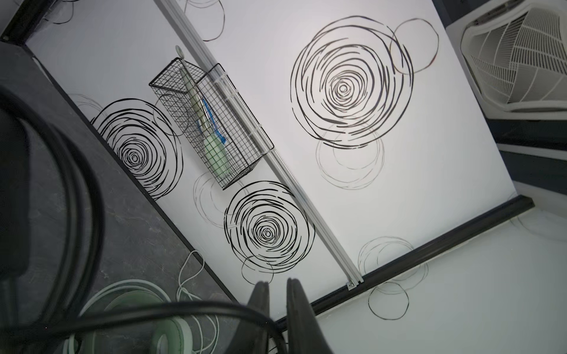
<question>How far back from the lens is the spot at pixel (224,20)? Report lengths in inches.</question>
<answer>21.3 in.</answer>
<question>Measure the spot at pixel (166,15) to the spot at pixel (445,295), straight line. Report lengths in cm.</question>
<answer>103.7 cm.</answer>
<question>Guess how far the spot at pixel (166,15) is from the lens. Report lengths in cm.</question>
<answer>55.6 cm.</answer>
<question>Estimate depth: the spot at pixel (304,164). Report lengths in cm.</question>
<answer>61.2 cm.</answer>
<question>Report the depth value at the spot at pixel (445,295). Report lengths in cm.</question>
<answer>51.5 cm.</answer>
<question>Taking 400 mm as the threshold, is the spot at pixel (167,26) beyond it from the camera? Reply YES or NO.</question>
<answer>YES.</answer>
